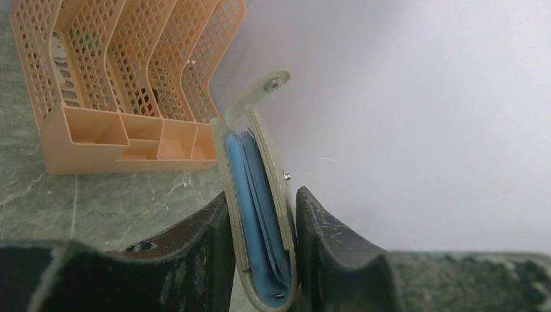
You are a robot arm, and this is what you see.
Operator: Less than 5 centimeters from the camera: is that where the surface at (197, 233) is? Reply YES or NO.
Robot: NO
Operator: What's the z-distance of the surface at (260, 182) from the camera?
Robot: 11.6 centimeters
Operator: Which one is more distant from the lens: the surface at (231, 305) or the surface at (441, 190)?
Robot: the surface at (441, 190)
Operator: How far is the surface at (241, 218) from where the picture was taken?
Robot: 11.2 centimeters
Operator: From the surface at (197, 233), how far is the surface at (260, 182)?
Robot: 3.5 centimeters
